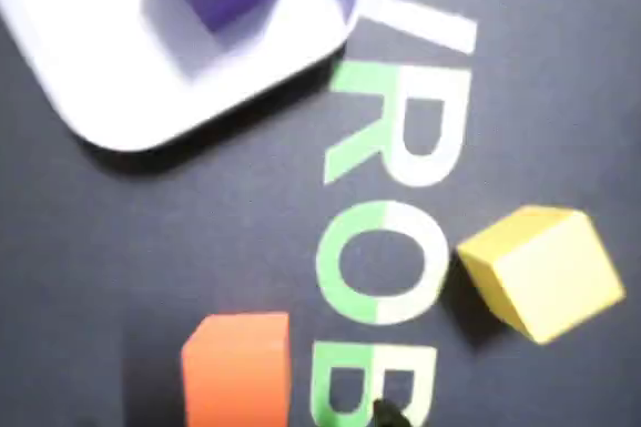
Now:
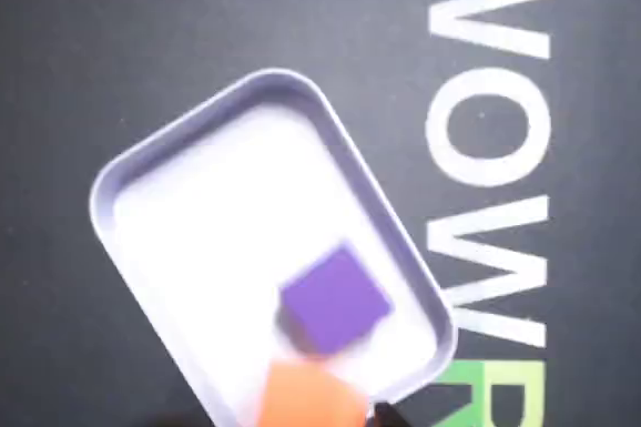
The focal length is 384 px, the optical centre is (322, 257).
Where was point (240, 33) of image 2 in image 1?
out of view
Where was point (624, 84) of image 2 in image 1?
out of view
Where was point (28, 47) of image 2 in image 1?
out of view
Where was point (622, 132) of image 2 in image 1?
out of view
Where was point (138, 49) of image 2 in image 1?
out of view
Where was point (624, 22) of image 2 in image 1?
out of view
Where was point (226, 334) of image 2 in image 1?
[143, 24]
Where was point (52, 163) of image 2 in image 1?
out of view
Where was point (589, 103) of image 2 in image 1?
out of view
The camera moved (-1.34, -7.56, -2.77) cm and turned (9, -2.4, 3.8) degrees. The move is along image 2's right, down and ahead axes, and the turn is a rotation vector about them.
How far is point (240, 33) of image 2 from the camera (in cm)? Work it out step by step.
Same point in image 1: out of view, so can't triangulate
Estimated depth ≈ 15.3 cm
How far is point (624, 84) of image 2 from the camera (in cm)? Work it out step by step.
Same point in image 1: out of view, so can't triangulate
Estimated depth ≈ 14.9 cm
